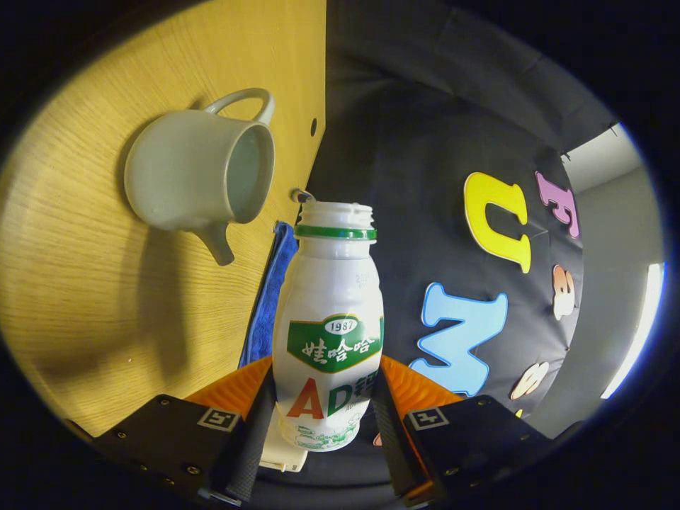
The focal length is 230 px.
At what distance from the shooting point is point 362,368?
9.0 cm

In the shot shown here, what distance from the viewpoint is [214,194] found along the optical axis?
6.3 cm

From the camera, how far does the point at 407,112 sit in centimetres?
54.7

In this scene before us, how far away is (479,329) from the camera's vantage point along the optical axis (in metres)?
0.449

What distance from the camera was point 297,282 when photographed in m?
0.087

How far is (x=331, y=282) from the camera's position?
8.4cm

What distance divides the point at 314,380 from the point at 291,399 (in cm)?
2.5

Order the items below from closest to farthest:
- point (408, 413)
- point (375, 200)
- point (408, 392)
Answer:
point (408, 413)
point (408, 392)
point (375, 200)

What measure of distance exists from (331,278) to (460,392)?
0.605 metres

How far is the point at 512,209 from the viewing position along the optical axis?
53.3 cm

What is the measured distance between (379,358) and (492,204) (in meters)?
0.638

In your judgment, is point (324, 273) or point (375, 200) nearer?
point (324, 273)

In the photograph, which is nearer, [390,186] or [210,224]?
[210,224]

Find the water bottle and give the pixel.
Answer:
[329, 332]

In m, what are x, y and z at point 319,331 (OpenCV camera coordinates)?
(-0.007, 0.033, 0.081)

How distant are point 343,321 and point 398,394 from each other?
5.0 cm

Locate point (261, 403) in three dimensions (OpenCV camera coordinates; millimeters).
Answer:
(-33, 74, 74)

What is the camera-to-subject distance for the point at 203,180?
60 millimetres
